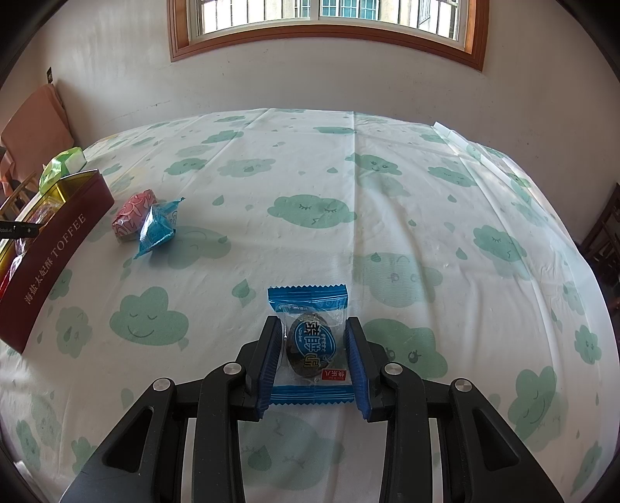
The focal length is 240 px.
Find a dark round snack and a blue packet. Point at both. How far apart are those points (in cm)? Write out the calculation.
Dark round snack: pixel (310, 344), depth ≈ 10.5 cm
Blue packet: pixel (158, 229), depth ≈ 15.5 cm
Gap across the image ≈ 13.3 cm
Depth gap = 15.5 - 10.5 = 5.0 cm
Straight-line distance = √(gap across the image² + depth gap²) = √(13.3² + 5.0²) = 14.2 cm
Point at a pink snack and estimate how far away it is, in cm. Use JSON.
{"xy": [130, 219], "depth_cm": 16.4}
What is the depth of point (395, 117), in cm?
91.0
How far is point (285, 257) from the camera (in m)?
0.166
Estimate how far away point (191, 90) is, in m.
0.934
